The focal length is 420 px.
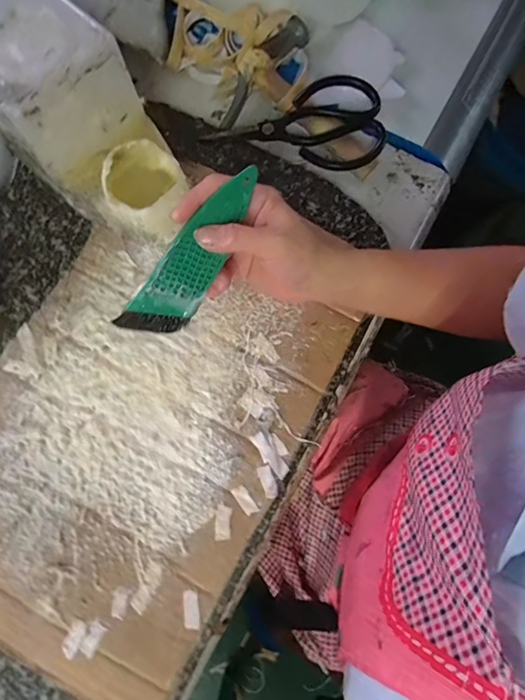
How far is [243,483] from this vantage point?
36.1 cm

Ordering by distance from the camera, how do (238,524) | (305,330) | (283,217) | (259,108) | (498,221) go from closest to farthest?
1. (283,217)
2. (238,524)
3. (305,330)
4. (259,108)
5. (498,221)

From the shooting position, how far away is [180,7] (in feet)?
1.422

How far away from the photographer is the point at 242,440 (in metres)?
0.368

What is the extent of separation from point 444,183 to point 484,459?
339mm

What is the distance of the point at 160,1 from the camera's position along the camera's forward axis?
0.435m

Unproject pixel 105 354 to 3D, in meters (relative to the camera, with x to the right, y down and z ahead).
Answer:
(-0.141, 0.004, 0.379)

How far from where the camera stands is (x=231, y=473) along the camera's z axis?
362 millimetres

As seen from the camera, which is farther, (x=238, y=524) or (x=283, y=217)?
(x=238, y=524)

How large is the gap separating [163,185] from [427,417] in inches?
11.90

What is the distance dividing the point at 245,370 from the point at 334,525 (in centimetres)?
17.7

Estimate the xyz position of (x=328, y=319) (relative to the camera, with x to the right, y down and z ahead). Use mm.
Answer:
(62, -29, 394)

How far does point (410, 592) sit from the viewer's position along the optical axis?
0.792ft

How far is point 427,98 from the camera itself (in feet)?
1.528

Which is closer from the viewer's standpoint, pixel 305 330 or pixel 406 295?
pixel 406 295

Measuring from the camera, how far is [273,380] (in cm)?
38.0

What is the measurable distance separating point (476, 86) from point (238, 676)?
1.221m

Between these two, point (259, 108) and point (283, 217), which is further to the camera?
point (259, 108)

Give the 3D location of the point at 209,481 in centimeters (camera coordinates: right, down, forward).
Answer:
(-4.5, 11.2, 36.0)

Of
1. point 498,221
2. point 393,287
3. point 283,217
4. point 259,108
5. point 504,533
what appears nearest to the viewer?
point 504,533

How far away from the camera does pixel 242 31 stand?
441 mm

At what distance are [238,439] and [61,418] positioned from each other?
0.154 metres

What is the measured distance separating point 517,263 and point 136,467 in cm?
34.8
